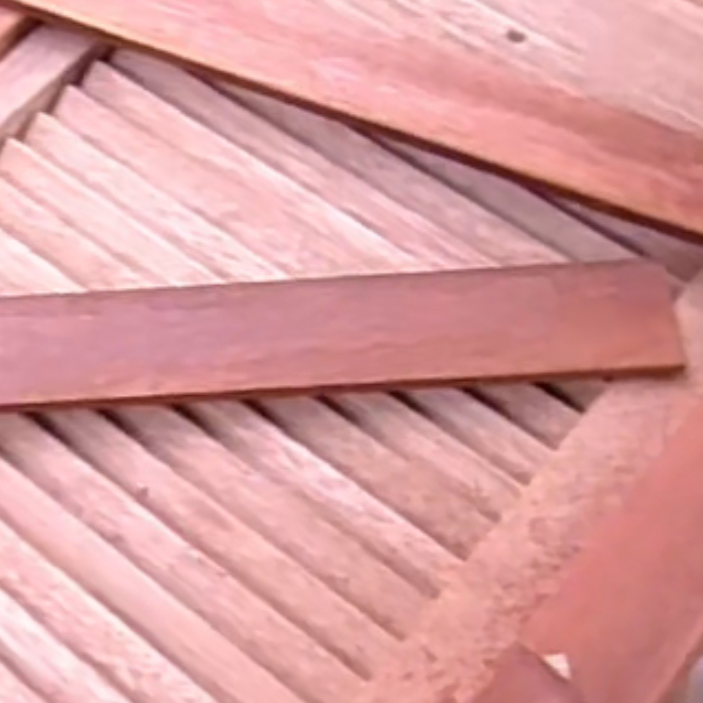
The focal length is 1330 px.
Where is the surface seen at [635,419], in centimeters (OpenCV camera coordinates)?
(14.2, 3.4, 67.0)

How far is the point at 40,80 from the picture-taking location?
0.792 m

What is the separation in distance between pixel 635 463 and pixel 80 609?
0.281 meters

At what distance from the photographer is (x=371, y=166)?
766 mm

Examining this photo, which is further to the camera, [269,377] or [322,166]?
[322,166]

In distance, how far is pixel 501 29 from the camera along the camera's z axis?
80.3 cm

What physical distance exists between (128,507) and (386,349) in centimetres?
15.3

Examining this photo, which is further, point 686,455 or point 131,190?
point 131,190

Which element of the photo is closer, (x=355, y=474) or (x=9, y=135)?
(x=355, y=474)

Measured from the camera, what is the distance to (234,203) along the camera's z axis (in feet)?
2.479

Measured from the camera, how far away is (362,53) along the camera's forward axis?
0.758 metres

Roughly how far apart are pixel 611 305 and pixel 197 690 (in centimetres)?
28.3

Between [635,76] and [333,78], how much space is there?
7.02 inches

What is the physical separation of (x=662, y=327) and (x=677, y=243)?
62mm

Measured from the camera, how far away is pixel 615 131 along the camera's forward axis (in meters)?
0.714

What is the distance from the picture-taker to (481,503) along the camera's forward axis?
65.7 cm

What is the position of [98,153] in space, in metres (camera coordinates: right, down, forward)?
(-0.149, -0.116, 0.779)

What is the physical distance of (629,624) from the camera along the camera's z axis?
603 millimetres

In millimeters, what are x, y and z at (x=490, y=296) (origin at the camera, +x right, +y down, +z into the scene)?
(72, -29, 693)

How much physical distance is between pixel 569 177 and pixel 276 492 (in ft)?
0.743

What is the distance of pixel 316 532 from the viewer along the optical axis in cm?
66.1
